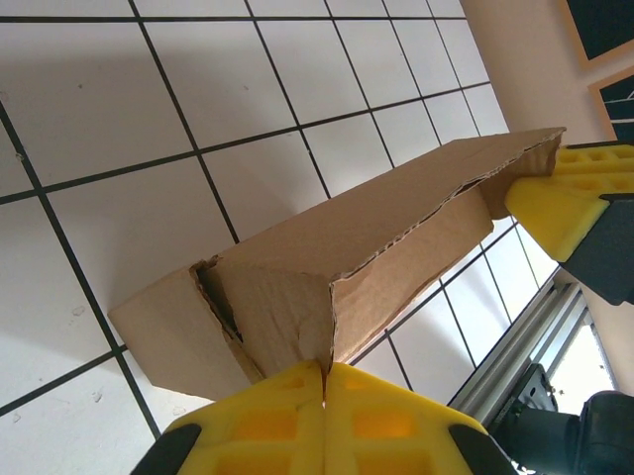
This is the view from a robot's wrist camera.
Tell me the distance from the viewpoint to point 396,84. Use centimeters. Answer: 43.9 cm
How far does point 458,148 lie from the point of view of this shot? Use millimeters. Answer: 178 mm
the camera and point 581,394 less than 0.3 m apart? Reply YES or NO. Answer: NO
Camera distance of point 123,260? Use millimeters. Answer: 236 mm
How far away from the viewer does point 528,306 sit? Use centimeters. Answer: 52.0 cm
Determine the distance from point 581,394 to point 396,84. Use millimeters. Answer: 516 mm
